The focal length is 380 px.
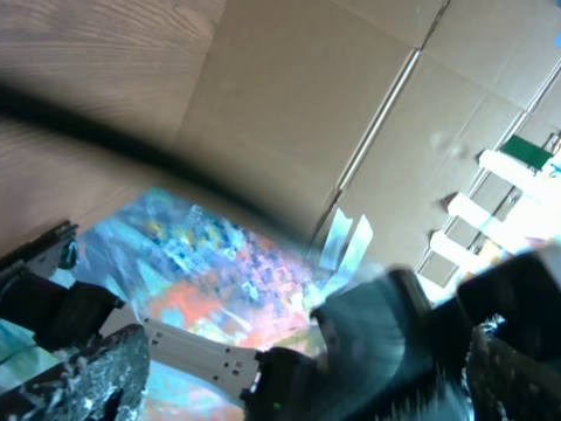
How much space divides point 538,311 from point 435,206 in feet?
3.008

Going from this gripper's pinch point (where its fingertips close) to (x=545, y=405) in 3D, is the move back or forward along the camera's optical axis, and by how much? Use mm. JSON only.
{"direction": "back", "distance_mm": 34}

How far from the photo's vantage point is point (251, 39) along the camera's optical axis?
88.7 cm

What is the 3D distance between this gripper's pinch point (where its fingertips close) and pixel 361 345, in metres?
0.088

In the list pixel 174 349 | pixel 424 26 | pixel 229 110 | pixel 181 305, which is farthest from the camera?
pixel 181 305

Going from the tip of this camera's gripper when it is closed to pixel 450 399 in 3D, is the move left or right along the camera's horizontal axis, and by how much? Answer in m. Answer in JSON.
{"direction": "right", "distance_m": 0.061}

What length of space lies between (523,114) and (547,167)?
0.163 metres

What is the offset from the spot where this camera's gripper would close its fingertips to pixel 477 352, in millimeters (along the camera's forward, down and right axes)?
(-9, 0, 40)

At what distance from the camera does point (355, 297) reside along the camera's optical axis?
0.620 feet

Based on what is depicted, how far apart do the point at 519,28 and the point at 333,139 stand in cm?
48.8

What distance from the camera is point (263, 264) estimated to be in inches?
44.10

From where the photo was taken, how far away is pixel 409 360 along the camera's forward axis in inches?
6.07

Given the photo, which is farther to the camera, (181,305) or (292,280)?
(181,305)

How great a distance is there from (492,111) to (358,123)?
1.076 ft

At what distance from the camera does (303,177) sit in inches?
39.40

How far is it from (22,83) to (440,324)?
1.473ft

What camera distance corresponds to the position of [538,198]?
3.114 ft

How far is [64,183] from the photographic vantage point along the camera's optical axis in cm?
58.0

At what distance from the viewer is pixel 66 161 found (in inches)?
21.88

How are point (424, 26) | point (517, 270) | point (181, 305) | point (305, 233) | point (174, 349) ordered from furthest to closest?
point (181, 305) > point (305, 233) > point (424, 26) > point (174, 349) > point (517, 270)

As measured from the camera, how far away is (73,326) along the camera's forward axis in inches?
17.77

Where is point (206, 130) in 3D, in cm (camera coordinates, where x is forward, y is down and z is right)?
(98.2, -20.3, -18.6)

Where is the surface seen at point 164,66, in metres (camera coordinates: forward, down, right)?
(0.712, -0.264, -0.211)

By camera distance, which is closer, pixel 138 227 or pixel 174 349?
pixel 174 349

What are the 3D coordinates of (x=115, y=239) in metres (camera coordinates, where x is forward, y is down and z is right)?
(1.142, 0.083, -0.476)

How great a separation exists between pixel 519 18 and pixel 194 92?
0.771 m

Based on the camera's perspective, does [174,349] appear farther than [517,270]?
Yes
